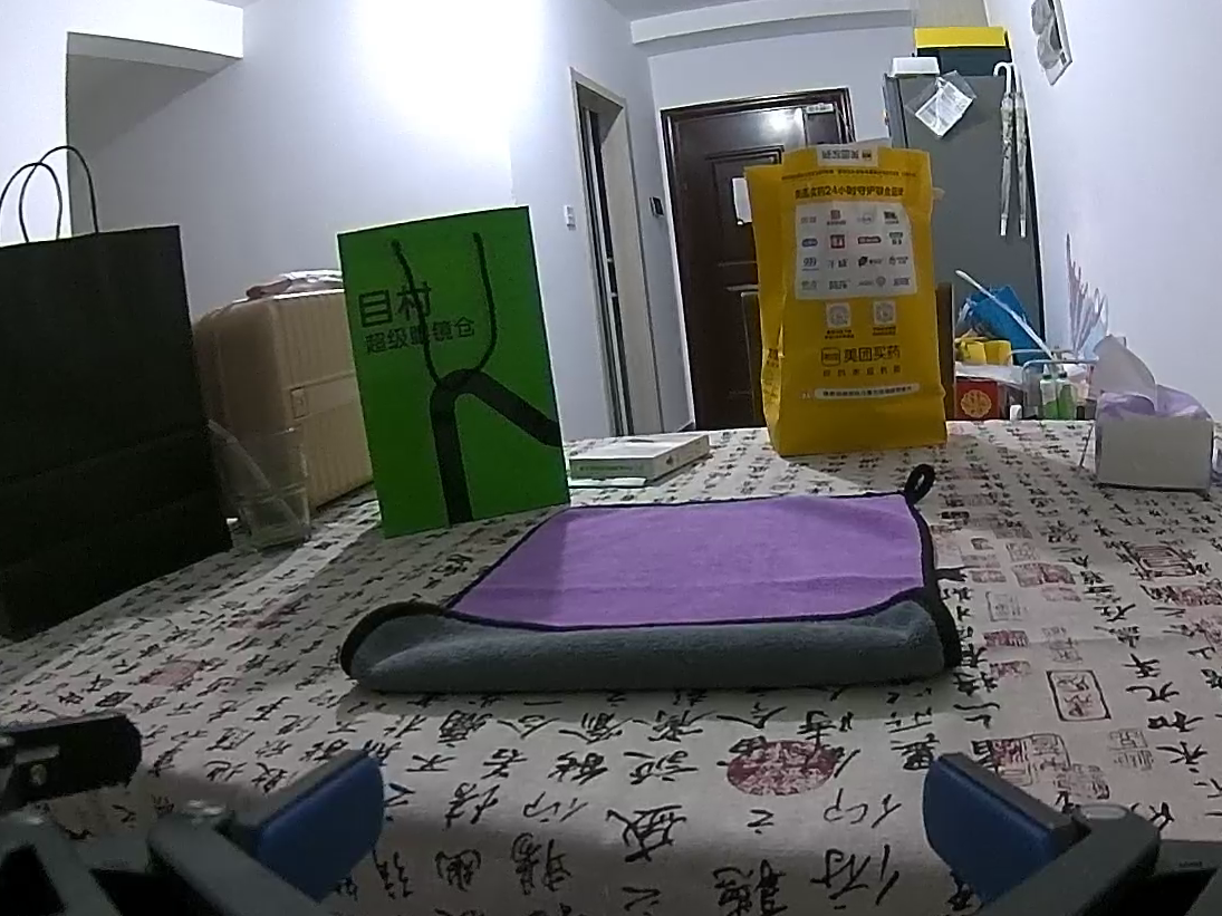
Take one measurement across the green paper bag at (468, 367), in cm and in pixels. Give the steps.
True span ≈ 16.8 cm
Edge pixels: (359, 384), (548, 356)
Span in the image = √((548 − 359)² + (384 − 356)²) = 191 px
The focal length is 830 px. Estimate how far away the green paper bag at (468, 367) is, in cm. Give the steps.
Depth = focal length × true span ÷ span in the image = 830 × 16.8 ÷ 191 = 73.0 cm
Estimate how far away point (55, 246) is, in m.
0.527
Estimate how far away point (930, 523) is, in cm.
57.8
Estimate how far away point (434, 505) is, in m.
0.714
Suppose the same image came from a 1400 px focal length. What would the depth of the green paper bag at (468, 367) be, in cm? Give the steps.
Depth = focal length × true span ÷ span in the image = 1400 × 16.8 ÷ 191 = 123.1 cm
